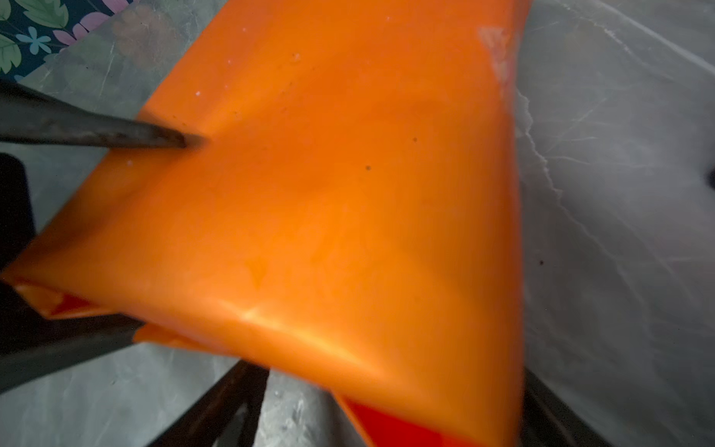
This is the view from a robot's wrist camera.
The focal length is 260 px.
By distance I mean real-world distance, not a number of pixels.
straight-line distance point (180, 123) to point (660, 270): 195 mm
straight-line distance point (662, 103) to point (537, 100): 60 mm
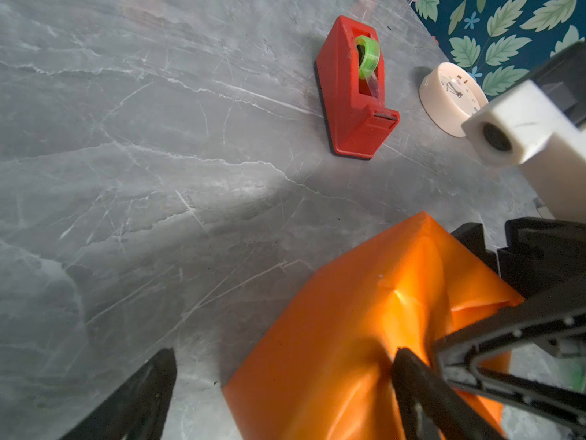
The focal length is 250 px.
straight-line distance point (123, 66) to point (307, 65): 231 mm
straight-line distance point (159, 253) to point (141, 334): 57 mm
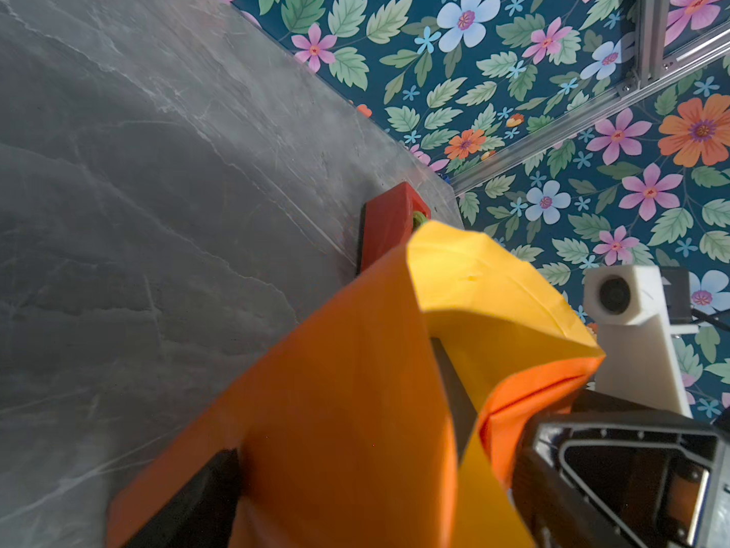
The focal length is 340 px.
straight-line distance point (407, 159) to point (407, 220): 280 mm
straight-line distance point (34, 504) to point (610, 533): 210 mm
